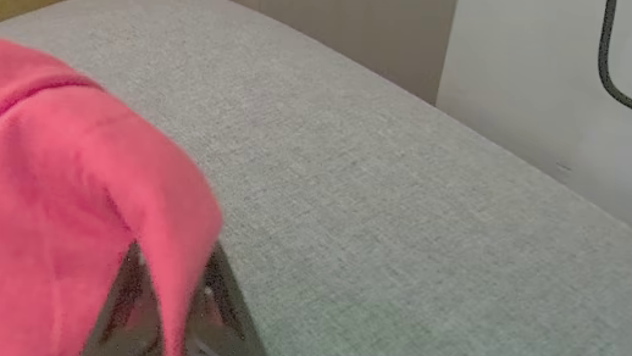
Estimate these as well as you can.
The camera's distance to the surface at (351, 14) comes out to 48.3 centimeters.
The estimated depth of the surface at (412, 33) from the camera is 53.3 centimeters.
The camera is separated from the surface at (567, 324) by 19.6 centimeters.
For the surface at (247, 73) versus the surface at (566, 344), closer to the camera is the surface at (566, 344).
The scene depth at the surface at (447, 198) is 23.2 centimeters.
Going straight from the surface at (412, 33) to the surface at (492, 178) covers 31.6 centimeters.
